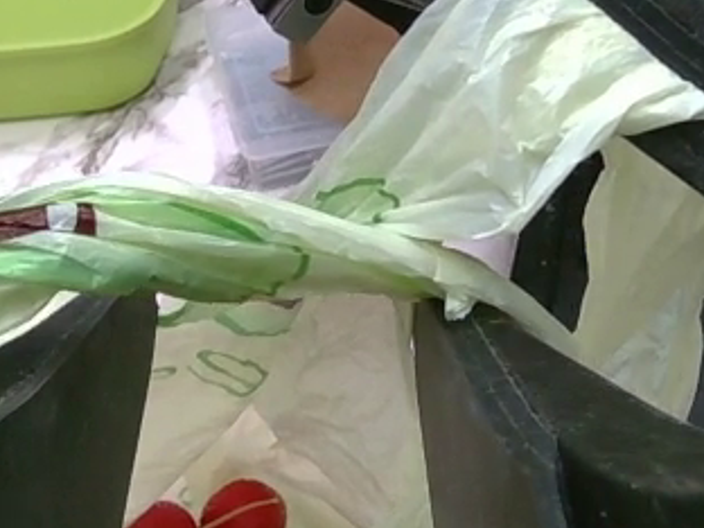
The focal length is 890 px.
Compute the depth of the twisted loop handle at x=163, y=240 in camera coordinates. Tell me briefly.
Answer: About 12.0 cm.
Is pixel x=572, y=147 further back in the scene than pixel x=7, y=116?
Answer: No
What distance separates pixel x=328, y=244 from the twisted loop handle at x=163, y=240? Tell me briefly.
Answer: Straight line: 2.3 cm.
Estimate the real-world distance between pixel x=7, y=116 and pixel x=280, y=21. Tell me briefly.
Answer: It's about 59.3 cm.
Find the distance between pixel x=605, y=125 and pixel x=100, y=463. Tell me briefly.
Answer: Around 7.2 cm, point to point.
Between pixel x=328, y=244 and pixel x=280, y=21, what's closest to the camera? Tell me briefly.
Answer: Pixel x=328, y=244, by the look of it.
I want to know how far pixel x=605, y=125 is from the camera. Tell me briefly.
Answer: That's 10.1 cm.
Say the depth of pixel x=100, y=463. Tell me briefly.
Answer: I'd estimate 10.9 cm.
